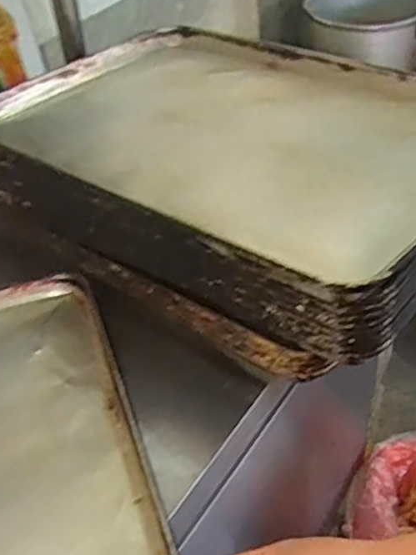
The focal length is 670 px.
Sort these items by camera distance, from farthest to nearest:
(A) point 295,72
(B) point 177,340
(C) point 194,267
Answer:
(A) point 295,72 → (B) point 177,340 → (C) point 194,267

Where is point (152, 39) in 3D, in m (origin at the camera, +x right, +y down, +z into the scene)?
(-0.080, -0.350, 1.029)

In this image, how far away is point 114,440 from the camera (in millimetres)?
644

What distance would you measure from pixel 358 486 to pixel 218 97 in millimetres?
747

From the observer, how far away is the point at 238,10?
1.86 m

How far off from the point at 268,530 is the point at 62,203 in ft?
2.79

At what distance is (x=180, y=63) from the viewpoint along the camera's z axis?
97.8cm

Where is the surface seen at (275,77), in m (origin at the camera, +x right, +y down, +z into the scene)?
(0.090, -0.261, 0.899)

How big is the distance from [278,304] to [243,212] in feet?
0.32

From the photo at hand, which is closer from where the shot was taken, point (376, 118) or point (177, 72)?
point (376, 118)

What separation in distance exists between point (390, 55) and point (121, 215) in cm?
146.1

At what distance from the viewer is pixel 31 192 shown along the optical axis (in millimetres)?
776

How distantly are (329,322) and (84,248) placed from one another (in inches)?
13.00

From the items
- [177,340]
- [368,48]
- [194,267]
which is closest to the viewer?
[194,267]

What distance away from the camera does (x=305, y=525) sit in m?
1.31

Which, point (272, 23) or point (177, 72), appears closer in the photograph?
point (177, 72)

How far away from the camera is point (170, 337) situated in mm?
750

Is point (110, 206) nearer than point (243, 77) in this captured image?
Yes

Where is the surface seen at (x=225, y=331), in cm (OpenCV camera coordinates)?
(1.8, 5.5, 67.9)

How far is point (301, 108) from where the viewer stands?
0.82 meters

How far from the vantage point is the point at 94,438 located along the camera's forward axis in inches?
25.52

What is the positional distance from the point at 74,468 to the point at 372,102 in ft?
1.78

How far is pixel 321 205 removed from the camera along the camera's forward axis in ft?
2.13
